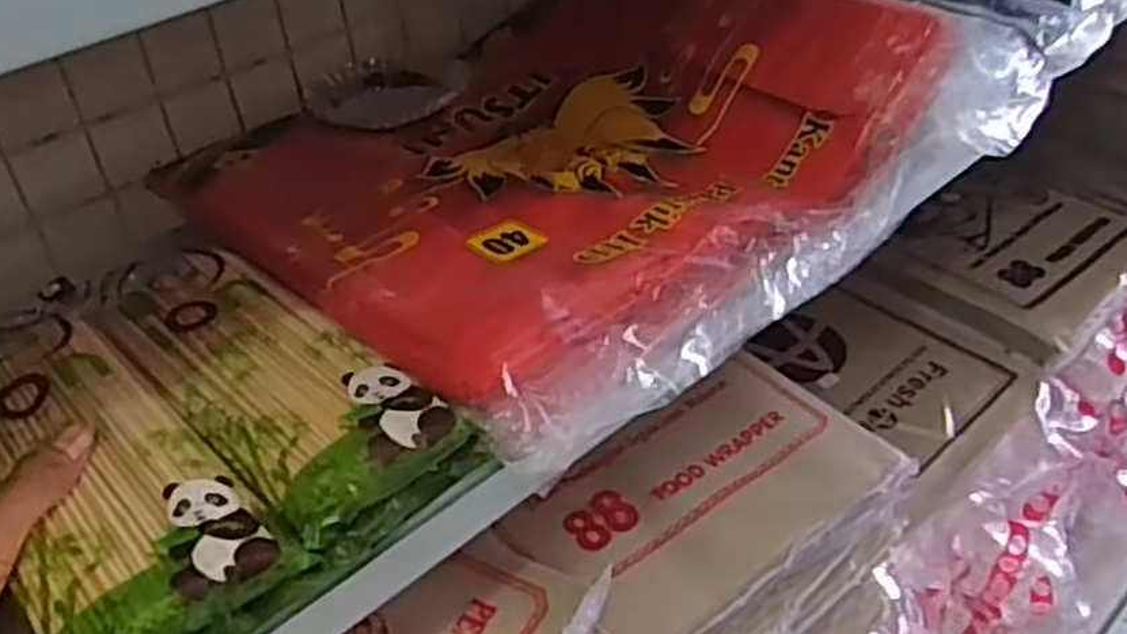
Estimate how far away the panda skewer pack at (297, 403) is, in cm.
46.0
